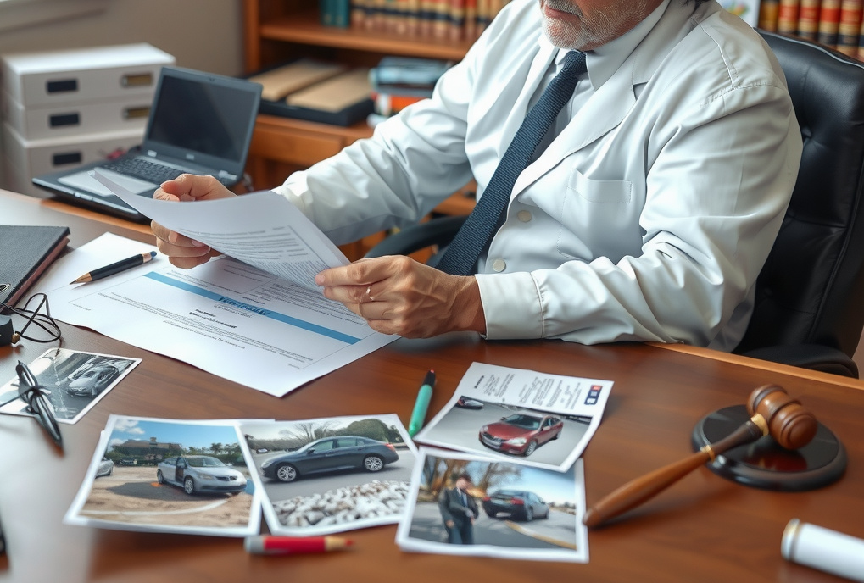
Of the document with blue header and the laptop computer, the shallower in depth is the document with blue header.
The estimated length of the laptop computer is 0.33 m.
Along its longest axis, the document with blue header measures 0.37 m.
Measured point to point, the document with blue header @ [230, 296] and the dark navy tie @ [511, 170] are 0.40 m apart.
